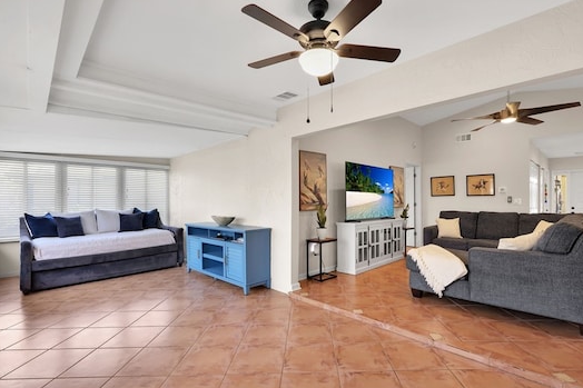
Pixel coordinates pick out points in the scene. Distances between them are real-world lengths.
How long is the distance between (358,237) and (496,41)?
322 cm

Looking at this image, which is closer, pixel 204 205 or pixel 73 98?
pixel 73 98

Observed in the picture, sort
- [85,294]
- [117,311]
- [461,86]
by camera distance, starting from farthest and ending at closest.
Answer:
[85,294] → [117,311] → [461,86]

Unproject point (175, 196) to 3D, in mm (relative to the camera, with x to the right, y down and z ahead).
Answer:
(-2575, 59, 6997)

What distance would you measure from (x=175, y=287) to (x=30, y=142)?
10.7ft

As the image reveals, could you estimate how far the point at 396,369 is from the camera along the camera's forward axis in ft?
7.09

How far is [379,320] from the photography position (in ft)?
9.57

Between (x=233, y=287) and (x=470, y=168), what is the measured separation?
538cm

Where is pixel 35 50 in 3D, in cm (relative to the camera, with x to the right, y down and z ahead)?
(-161, -90, 205)

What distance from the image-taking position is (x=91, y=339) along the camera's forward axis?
287cm

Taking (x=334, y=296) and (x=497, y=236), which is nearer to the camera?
(x=334, y=296)

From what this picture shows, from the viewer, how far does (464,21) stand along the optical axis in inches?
83.9

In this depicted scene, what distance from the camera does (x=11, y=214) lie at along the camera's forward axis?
5.58 metres

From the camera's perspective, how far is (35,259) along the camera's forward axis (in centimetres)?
452

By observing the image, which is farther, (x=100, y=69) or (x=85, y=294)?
(x=85, y=294)

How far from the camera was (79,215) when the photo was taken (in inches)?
230

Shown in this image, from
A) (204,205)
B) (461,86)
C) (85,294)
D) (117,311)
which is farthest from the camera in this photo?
(204,205)

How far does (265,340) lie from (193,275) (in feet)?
9.43

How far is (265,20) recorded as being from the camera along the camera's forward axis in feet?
5.42

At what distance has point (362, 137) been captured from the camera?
18.1 ft

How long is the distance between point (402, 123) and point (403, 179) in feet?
3.95

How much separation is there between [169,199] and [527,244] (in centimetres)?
671

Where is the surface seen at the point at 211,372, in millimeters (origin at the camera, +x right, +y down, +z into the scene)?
(-570, 1305, 2231)
